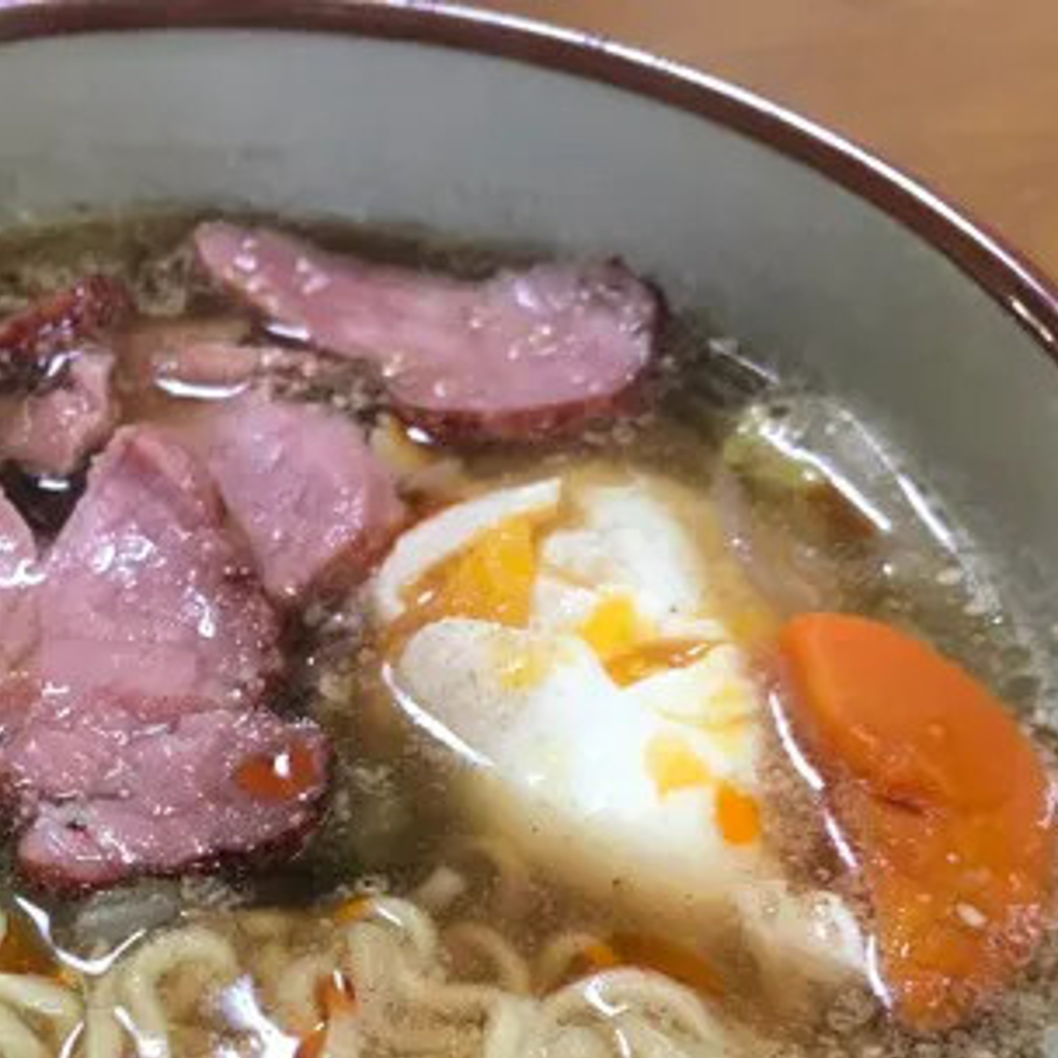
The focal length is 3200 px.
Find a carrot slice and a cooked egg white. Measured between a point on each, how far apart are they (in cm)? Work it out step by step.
Carrot slice: pixel (927, 809), depth ≈ 29.4 cm
Cooked egg white: pixel (610, 704), depth ≈ 30.1 cm
Offset across the image ≈ 3.0 cm
Depth offset = 30.1 − 29.4 = 0.7 cm
Total distance = √(offset across the image² + depth offset²) = √(3.0² + 0.7²) = 3.1 cm
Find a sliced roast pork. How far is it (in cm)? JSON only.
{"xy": [19, 635], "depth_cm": 31.0}
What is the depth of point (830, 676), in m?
0.300
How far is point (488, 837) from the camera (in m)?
0.300
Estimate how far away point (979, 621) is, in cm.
31.1
